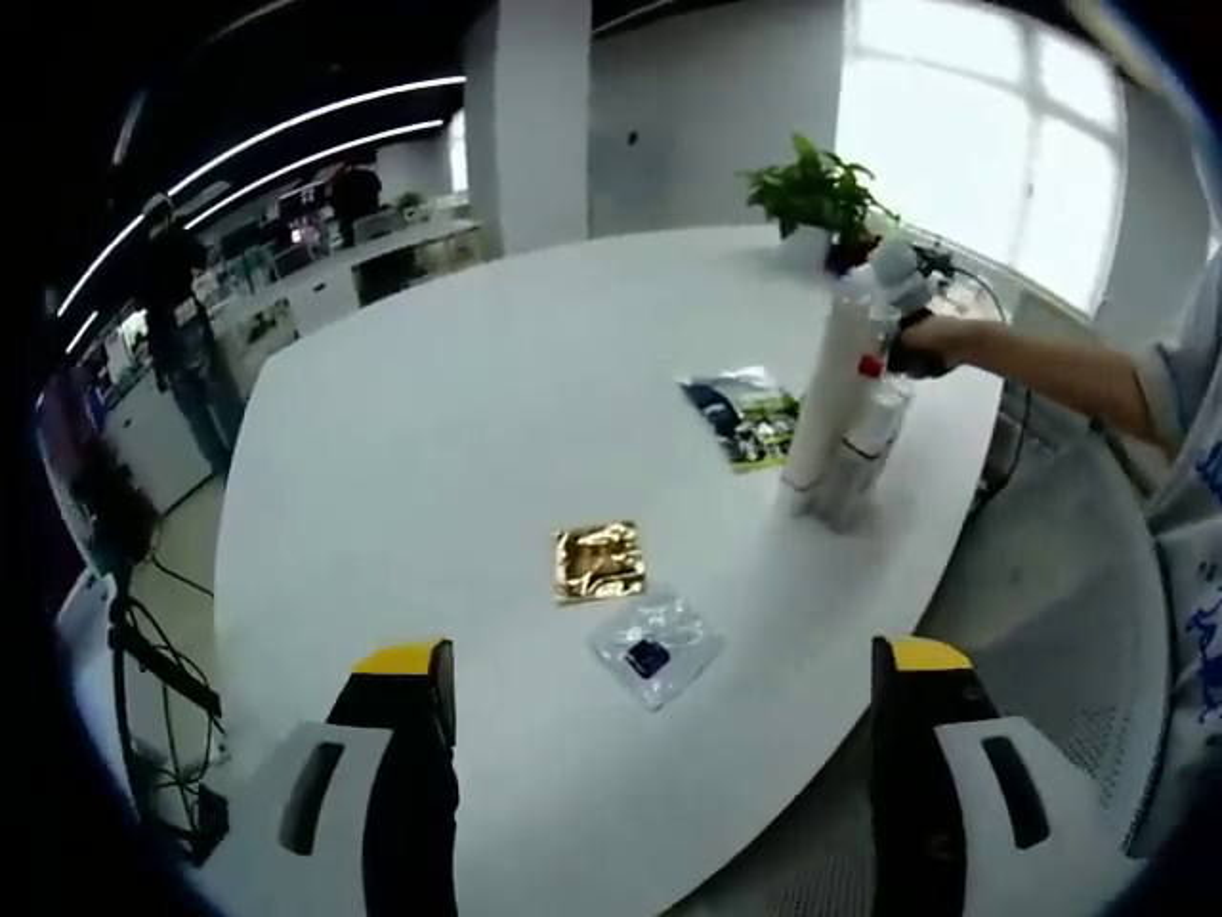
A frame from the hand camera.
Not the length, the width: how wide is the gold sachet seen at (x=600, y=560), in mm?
Maybe 63 millimetres.
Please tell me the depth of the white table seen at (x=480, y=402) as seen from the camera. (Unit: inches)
I'd estimate 16.9 inches.
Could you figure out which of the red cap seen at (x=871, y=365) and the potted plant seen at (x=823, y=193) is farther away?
The potted plant is more distant.
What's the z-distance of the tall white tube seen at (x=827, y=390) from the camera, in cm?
I'd say 23.4 centimetres.
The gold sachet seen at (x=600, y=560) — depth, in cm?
Somewhere near 28.4 centimetres.
